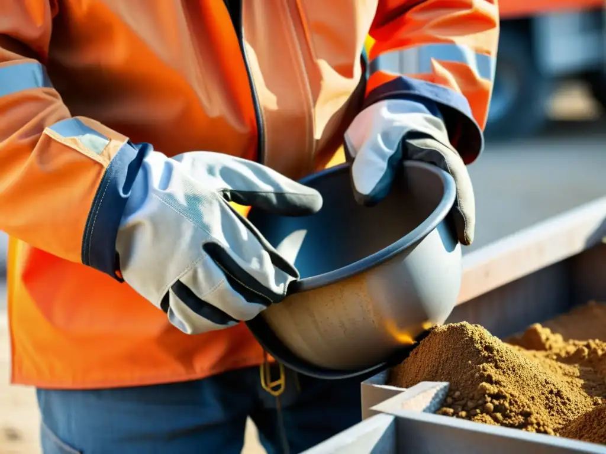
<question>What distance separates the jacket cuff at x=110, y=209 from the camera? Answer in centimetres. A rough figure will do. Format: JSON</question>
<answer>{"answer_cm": 93}</answer>
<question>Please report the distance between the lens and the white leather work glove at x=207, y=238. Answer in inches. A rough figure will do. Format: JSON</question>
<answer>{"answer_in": 36}</answer>
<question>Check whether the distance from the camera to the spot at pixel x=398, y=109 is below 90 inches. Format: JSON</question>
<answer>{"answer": true}</answer>
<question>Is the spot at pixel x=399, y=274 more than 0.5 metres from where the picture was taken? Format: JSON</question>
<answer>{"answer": true}</answer>
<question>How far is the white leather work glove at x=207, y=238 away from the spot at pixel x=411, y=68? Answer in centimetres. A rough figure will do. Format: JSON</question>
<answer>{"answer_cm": 32}</answer>
